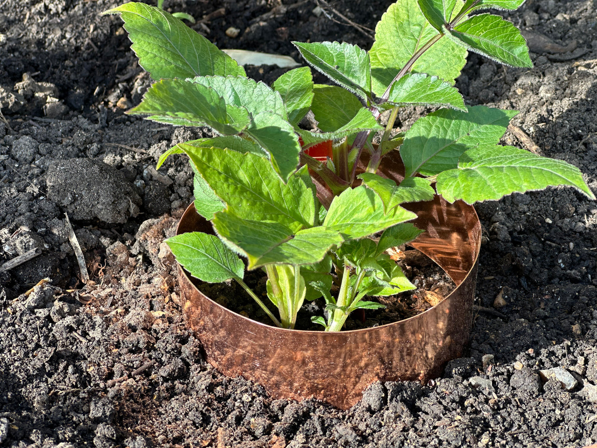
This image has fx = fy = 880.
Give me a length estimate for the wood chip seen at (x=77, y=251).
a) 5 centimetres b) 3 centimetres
a) 5 centimetres
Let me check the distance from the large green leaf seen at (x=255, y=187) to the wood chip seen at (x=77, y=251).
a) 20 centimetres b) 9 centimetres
a) 20 centimetres
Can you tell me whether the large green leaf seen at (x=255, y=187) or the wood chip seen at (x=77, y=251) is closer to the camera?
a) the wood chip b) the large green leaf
b) the large green leaf
